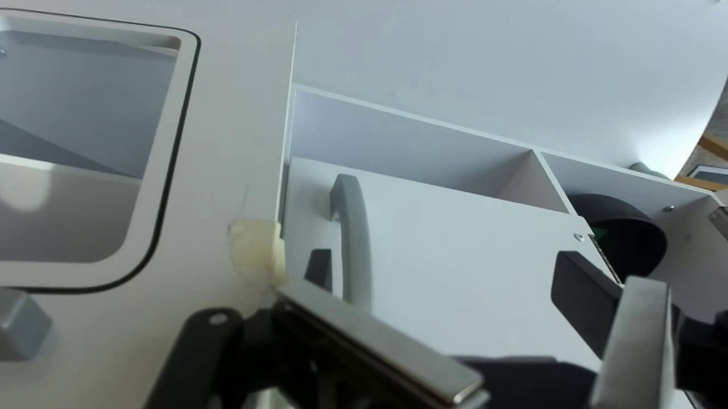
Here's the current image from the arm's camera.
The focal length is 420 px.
1. What depth would a depth sensor at the camera report for the spot at (474, 29)?
(a) 19.7 cm
(b) 39.4 cm
b
2. What depth would a depth sensor at the camera report for the spot at (379, 146)?
(a) 27.9 cm
(b) 39.1 cm
b
3. What depth would a depth sensor at the camera report for the spot at (544, 392)?
(a) 8.3 cm
(b) 3.9 cm
a
4. What depth would a depth sensor at the camera report for the spot at (615, 143)?
(a) 50.2 cm
(b) 195.1 cm
(c) 99.0 cm
a
5. What depth would a depth sensor at the camera report for the spot at (27, 386)?
(a) 75.4 cm
(b) 11.3 cm
(c) 21.3 cm
(d) 40.1 cm
b
6. What depth would a depth sensor at the camera report for the spot at (544, 157)?
(a) 22.5 cm
(b) 41.8 cm
b
7. How far is the spot at (379, 146) to the spot at (699, 191)?
(a) 38.0 cm
(b) 55.8 cm
a
8. Tell me how far it is between the spot at (544, 157) and the spot at (27, 386).
(a) 9.4 cm
(b) 41.9 cm
(c) 19.8 cm
b
